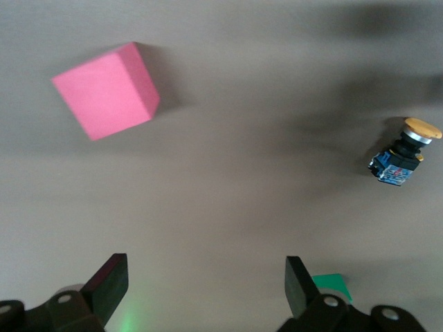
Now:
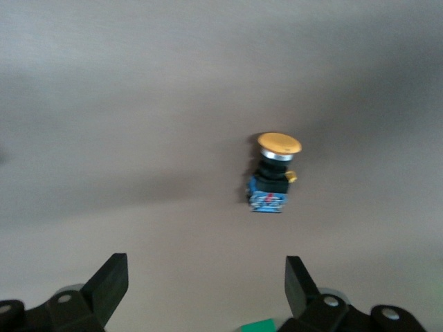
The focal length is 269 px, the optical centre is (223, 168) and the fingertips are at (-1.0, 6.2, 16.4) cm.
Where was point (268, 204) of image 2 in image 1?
[394, 177]
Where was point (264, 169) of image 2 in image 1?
[402, 147]
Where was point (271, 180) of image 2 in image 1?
[405, 158]
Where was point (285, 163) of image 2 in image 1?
[424, 145]
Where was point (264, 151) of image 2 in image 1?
[410, 132]
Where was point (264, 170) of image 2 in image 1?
[401, 148]
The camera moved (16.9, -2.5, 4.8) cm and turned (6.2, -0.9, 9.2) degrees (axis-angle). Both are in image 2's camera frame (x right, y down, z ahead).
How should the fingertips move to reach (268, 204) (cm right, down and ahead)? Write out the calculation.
Match in image 1: (394, 177)
Lens distortion: small
Without the rotation = (394, 177) rotated by (-6.2, 0.9, -9.2) degrees = (402, 178)
Disparity in x = 402 - 268 = 134 px
Pixels from centre = 402 - 223 = 179 px
Depth = (focal length * move right - pixels from centre * move ahead) / disparity = (269 * 16.9 - 179 * 4.8) / 134 = (4546.1 - 859.2) / 134 = 3686.9 / 134 = 27.5 cm
Right of the camera = (x - centre x) * depth / focal length = (268 - 223) * 27.5 / 269 = 4.6 cm
Down from the camera = (y - centre y) * depth / focal length = (204 - 168) * 27.5 / 269 = 3.7 cm
From the fingertips = (right, down, depth) - fingertips = (4.6, 3.7, 27.5) - (-1.0, 6.2, 16.4) = (5.6, -2.5, 11.1) cm
Would the fingertips close on that exact spot? no
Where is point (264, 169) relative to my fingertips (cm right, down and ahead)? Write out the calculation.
Match in image 1: (402, 147)
Lens distortion: small
Without the rotation = (402, 147) rotated by (-6.2, 0.9, -9.2) degrees = (403, 147)
Disparity in x = 403 - 264 = 139 px
Pixels from centre = 403 - 223 = 180 px
Depth = (focal length * move right - pixels from centre * move ahead) / disparity = (269 * 16.9 - 180 * 4.8) / 139 = (4546.1 - 864) / 139 = 3682.1 / 139 = 26.5 cm
Right of the camera = (x - centre x) * depth / focal length = (264 - 223) * 26.5 / 269 = 4.0 cm
Down from the camera = (y - centre y) * depth / focal length = (169 - 168) * 26.5 / 269 = 0.1 cm
From the fingertips = (right, down, depth) - fingertips = (4.0, 0.1, 26.5) - (-1.0, 6.2, 16.4) = (5.0, -6.1, 10.1) cm
Would the fingertips close on that exact spot? no
